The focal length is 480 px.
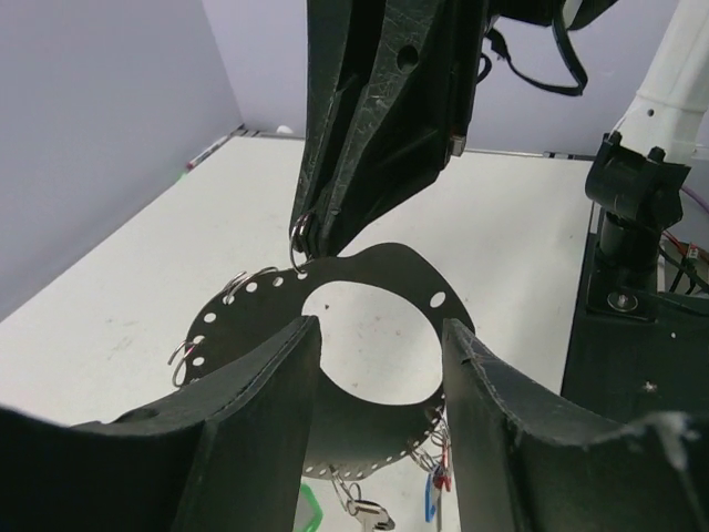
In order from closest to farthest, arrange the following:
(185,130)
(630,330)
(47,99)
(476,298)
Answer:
(630,330), (476,298), (47,99), (185,130)

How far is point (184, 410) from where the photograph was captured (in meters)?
0.078

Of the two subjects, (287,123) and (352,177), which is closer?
(352,177)

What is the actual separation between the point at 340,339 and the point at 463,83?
37.4cm

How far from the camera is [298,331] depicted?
0.126 meters

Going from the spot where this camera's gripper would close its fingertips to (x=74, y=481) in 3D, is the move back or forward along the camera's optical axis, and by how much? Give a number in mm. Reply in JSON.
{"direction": "back", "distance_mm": 106}

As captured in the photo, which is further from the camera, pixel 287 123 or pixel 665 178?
pixel 287 123

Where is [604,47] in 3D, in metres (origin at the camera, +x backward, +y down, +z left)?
(-0.672, -0.321, -0.367)

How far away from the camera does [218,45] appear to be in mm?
984

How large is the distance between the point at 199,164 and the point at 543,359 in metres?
0.737

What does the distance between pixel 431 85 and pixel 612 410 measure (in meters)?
0.356

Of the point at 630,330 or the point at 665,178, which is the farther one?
the point at 630,330

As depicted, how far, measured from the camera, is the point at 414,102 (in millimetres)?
198

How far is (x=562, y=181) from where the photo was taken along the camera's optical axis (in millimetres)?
696

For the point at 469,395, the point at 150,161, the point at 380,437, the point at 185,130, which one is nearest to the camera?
the point at 469,395

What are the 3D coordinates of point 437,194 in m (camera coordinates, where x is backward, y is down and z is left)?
(-0.724, -0.109, -0.127)

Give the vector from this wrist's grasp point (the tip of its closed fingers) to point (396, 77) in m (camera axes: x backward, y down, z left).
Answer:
(-0.029, -0.089, -0.008)

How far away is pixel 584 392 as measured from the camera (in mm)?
427

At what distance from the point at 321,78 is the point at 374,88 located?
23mm

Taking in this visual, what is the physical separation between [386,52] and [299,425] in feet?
0.446

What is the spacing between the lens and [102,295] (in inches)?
26.85

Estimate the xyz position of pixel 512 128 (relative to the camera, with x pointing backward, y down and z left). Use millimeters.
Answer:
(-815, -240, -276)

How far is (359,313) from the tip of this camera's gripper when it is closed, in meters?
0.417

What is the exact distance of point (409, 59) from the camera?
0.179m

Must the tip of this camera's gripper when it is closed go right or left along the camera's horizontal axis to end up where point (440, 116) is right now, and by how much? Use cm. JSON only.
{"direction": "right", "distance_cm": 2.9}

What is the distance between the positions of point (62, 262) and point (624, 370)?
2.623 ft

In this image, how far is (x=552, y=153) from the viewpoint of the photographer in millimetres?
797
